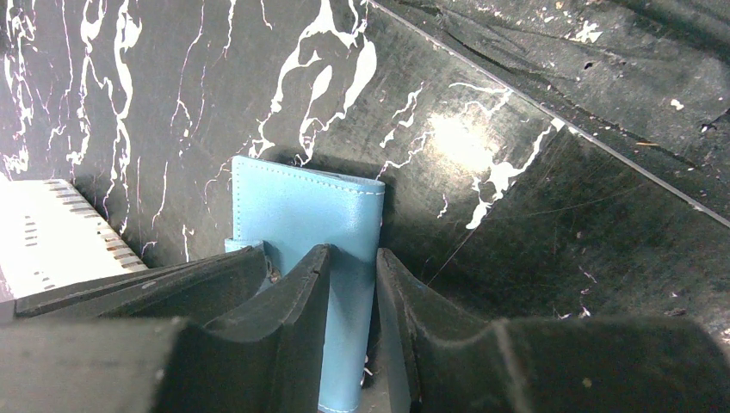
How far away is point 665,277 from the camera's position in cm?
10.4

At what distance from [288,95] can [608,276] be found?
13.6 centimetres

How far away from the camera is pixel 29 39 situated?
0.28m

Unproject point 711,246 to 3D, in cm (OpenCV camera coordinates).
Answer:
(9.3, 1.0, 9.7)

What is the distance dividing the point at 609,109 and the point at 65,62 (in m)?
0.33

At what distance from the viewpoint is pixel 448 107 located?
0.13m

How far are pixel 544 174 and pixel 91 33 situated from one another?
27.6 cm

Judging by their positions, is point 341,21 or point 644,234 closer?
point 644,234

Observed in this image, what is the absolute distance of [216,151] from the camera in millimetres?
193

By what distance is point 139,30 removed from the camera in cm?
20.7

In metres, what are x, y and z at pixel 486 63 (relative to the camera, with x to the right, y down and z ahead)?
(0.043, -0.050, 0.125)

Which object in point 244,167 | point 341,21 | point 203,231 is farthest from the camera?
point 203,231

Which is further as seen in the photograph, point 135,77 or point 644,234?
point 135,77

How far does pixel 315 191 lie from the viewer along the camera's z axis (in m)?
0.14

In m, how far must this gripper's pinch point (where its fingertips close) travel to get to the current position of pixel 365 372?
0.06

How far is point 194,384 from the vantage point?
1.48 inches

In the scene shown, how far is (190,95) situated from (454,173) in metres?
0.15

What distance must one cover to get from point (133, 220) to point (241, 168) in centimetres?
14.3

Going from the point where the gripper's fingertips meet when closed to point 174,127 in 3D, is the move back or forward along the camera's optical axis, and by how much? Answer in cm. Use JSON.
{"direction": "forward", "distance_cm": 5.9}

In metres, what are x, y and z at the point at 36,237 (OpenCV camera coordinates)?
(-0.256, 0.021, 0.292)

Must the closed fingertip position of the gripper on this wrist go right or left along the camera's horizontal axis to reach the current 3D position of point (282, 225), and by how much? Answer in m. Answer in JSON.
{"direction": "left", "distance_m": 0.029}

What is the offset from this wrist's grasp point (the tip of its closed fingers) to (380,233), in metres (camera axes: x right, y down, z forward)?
(0.012, -0.008, 0.001)

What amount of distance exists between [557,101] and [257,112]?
12.3 centimetres

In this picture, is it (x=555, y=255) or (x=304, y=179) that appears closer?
(x=555, y=255)

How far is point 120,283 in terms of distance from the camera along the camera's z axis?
129mm

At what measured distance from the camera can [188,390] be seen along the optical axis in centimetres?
3.6

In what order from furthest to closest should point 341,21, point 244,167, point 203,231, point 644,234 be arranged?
point 203,231, point 244,167, point 341,21, point 644,234
